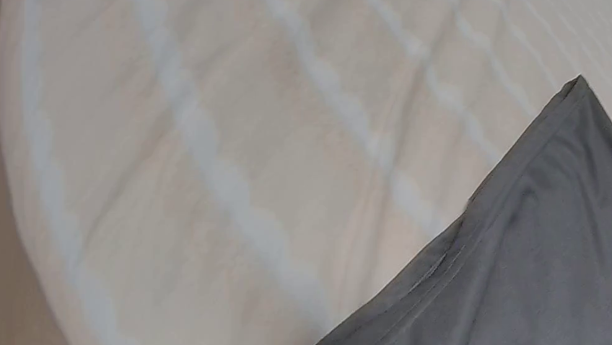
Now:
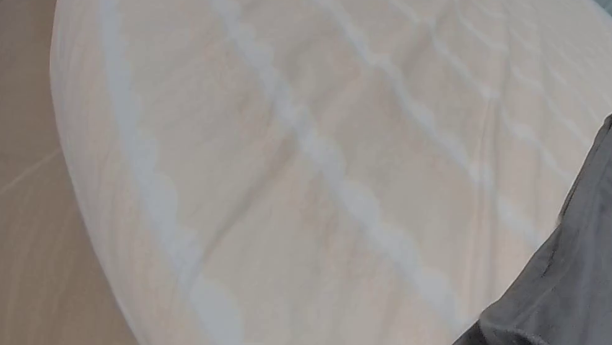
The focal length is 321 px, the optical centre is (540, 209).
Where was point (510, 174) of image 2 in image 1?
[418, 148]
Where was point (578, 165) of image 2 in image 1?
[512, 139]
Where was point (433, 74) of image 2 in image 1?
[351, 25]
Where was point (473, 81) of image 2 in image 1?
[401, 34]
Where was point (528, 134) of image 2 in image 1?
[454, 100]
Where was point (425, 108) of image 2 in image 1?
[330, 67]
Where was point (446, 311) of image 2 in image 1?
[309, 309]
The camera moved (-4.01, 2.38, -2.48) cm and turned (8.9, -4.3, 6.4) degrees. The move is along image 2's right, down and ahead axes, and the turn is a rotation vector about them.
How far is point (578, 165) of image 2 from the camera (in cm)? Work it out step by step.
Match in image 1: (512, 139)
Lens distortion: small
Without the rotation = (512, 139) rotated by (-8.9, 4.3, -6.4) degrees = (532, 192)
Disparity in x = 532 - 578 = -46 px
Pixels from centre = 532 - 540 = -8 px
Depth = (focal length * move right - pixels from centre * move ahead) / disparity = (321 * (-4.01) - (-8) * (-2.48)) / (-46) = (-1287.21 - 19.84) / (-46) = -1307.05 / (-46) = 28.4 cm
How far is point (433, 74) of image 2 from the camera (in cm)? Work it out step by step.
Match in image 1: (351, 25)
Lens distortion: too large to triangulate
Depth by eye ≈ 22.4 cm
